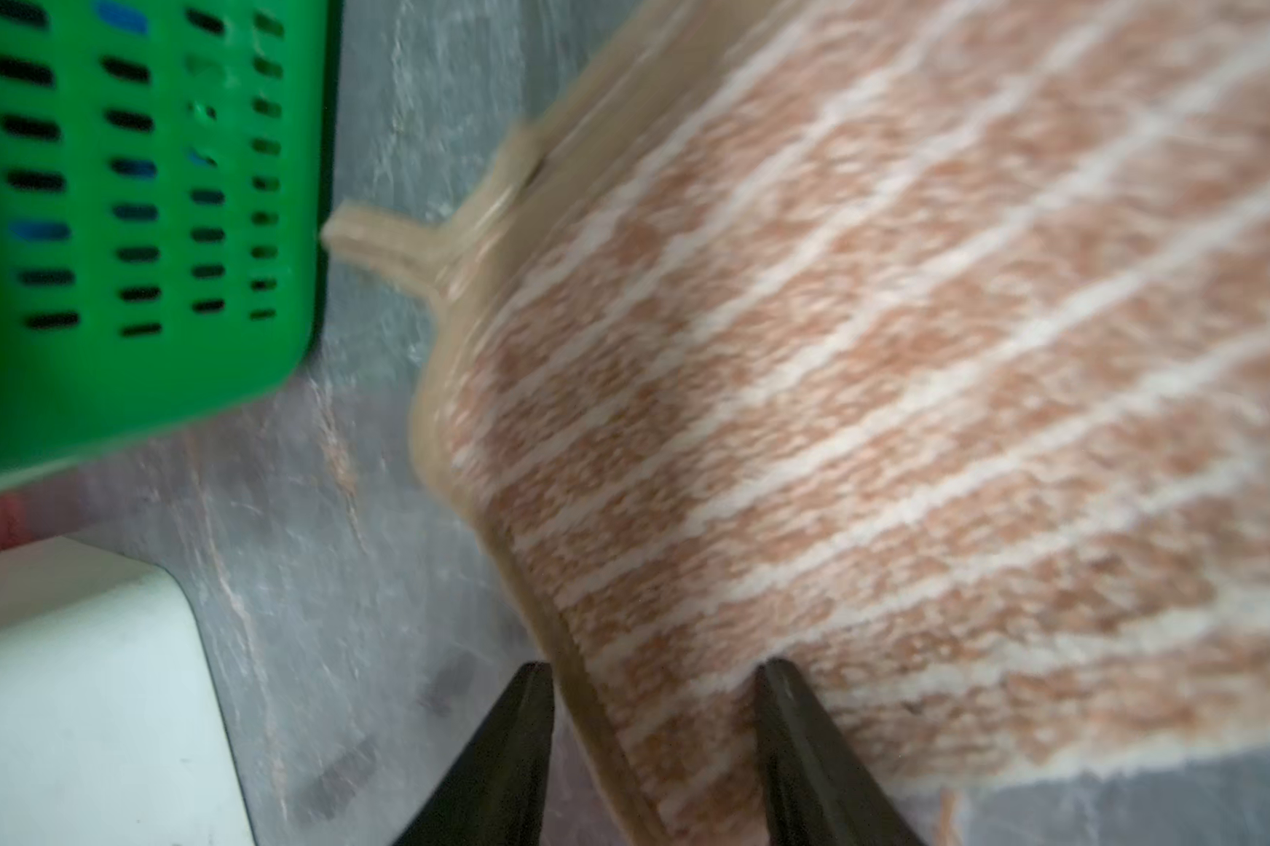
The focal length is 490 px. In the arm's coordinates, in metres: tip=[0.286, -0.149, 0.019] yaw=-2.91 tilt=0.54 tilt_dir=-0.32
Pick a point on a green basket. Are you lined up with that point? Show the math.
Green basket: pixel (143, 86)
Going straight down, the gripper lands at: (673, 657)
Gap right in the picture ≈ -0.086 m
Gap up in the picture ≈ 0.103 m
Picture right, in the arm's axes = (cos(yaw), sin(yaw)) = (cos(-2.91), sin(-2.91)) = (-0.973, -0.230)
Picture up, in the arm's axes = (-sin(yaw), cos(yaw)) = (0.230, -0.973)
Move = gap right · picture right + gap up · picture up = -0.086 · (-0.973, -0.230) + 0.103 · (0.230, -0.973) = (0.107, -0.080) m
New position = tip + move = (0.286, -0.149) + (0.107, -0.080) = (0.393, -0.229) m
Length of the move = √(0.107² + (-0.080)²) = 0.134 m
Lined up (within 0.02 m)? 0.134 ≥ 0.02, so no
